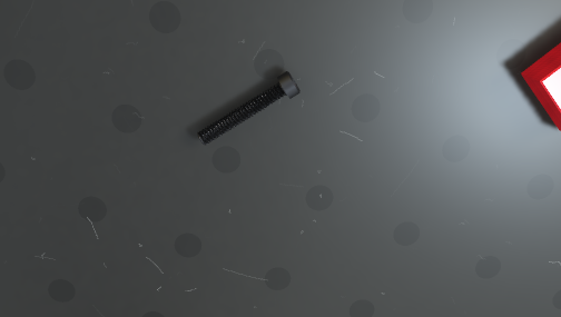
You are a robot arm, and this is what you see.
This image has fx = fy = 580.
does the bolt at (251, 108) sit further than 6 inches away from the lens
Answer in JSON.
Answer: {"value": true}
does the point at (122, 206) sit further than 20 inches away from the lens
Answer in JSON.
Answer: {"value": false}
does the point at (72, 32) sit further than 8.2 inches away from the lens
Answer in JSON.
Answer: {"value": true}
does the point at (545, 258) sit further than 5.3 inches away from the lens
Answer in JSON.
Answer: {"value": true}
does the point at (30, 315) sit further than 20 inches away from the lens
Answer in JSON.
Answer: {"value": false}
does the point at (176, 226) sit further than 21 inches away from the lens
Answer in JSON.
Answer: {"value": false}
